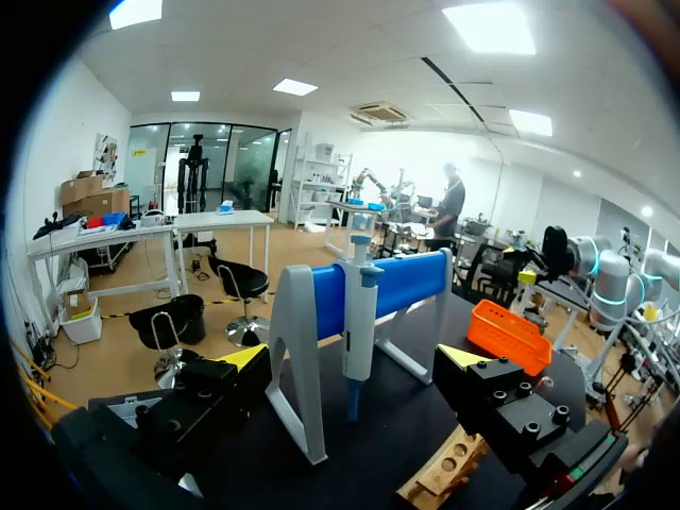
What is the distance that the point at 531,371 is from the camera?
1.387ft

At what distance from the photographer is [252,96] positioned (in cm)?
299.0

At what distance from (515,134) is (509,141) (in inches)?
8.58

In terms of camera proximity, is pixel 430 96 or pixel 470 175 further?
pixel 470 175

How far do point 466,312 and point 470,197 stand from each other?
16.631 ft

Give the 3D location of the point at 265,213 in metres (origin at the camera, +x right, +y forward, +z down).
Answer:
(-2.242, 5.457, -1.384)

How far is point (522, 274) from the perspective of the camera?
0.37m

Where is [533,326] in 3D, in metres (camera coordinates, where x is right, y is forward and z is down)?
(0.574, 0.520, 0.191)

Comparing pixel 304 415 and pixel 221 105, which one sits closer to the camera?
pixel 304 415

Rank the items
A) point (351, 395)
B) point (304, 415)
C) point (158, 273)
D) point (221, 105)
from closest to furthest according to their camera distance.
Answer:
point (304, 415)
point (351, 395)
point (158, 273)
point (221, 105)

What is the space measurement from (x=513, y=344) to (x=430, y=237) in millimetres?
1839

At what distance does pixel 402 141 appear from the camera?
509.9 cm

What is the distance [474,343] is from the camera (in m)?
0.56

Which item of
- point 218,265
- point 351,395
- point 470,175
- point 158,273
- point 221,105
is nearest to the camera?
point 351,395

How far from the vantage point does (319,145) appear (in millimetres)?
4214

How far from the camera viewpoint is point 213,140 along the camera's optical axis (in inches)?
155.40

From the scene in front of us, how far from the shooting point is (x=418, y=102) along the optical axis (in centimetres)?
267.9

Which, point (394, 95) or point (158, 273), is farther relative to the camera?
point (394, 95)

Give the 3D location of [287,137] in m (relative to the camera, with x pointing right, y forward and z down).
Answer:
(-1.579, 4.761, -3.176)

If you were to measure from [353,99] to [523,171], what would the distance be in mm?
3903

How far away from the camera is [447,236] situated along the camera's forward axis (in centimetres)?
227.7

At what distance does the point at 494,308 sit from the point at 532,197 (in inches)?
190.81

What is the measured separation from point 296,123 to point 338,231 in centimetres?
258.1
